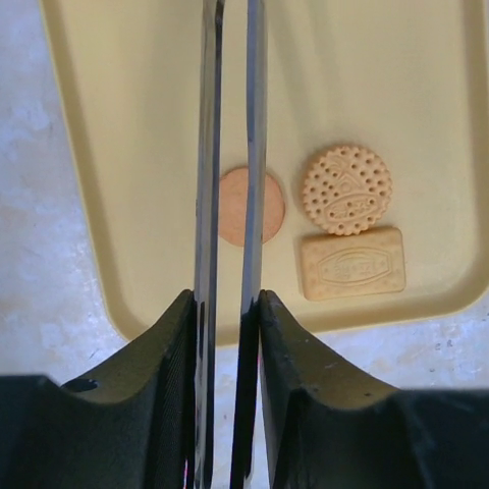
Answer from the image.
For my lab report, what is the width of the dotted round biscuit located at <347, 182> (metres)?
0.047 m
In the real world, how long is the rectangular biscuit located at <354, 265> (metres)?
0.056 m
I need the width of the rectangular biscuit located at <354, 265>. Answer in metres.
0.034 m
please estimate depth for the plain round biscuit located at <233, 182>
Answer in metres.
0.241 m
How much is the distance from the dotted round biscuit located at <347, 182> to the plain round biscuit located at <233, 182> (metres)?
0.061 m
